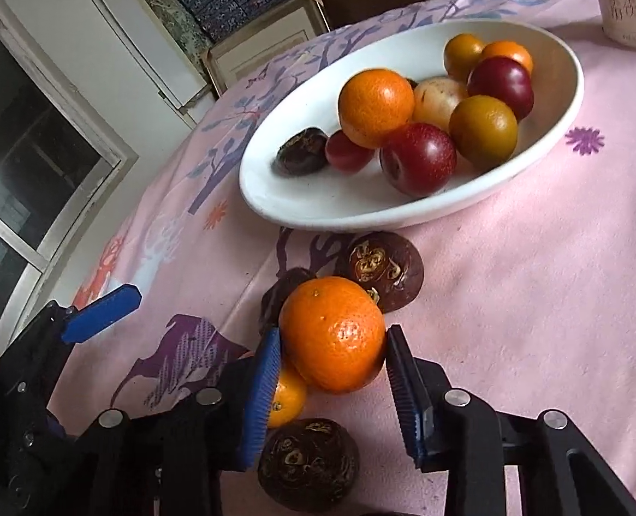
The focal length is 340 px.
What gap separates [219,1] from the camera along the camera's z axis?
113.8cm

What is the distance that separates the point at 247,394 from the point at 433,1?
0.545 metres

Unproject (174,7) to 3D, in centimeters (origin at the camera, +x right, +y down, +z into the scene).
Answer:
(-70.4, -117.8, 116.2)

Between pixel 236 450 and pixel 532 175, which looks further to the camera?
pixel 532 175

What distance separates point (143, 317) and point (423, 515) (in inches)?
10.84

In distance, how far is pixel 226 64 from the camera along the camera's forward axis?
1265 mm

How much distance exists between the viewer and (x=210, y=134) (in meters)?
0.479

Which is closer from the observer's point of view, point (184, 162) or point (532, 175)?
point (532, 175)

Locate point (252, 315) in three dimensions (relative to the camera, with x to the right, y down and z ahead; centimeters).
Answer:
(-4.0, 3.5, 20.2)

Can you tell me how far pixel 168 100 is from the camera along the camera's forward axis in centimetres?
127.8

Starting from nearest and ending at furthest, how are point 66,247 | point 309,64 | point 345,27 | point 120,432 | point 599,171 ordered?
point 120,432
point 599,171
point 309,64
point 345,27
point 66,247

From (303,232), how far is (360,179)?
51 millimetres

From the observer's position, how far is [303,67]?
45.3 cm

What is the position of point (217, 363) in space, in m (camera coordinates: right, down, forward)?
(-0.063, 0.065, 0.195)

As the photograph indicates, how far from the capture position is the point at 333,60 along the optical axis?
41.8 centimetres

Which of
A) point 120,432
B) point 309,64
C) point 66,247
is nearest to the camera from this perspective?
point 120,432

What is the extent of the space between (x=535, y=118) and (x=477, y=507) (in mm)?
196

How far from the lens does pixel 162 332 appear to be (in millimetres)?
246

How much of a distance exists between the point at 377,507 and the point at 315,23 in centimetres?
127.4

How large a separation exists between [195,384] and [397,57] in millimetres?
325

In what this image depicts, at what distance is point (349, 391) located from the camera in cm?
11.7

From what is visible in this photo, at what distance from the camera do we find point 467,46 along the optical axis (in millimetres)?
190

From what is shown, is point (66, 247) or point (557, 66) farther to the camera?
point (66, 247)
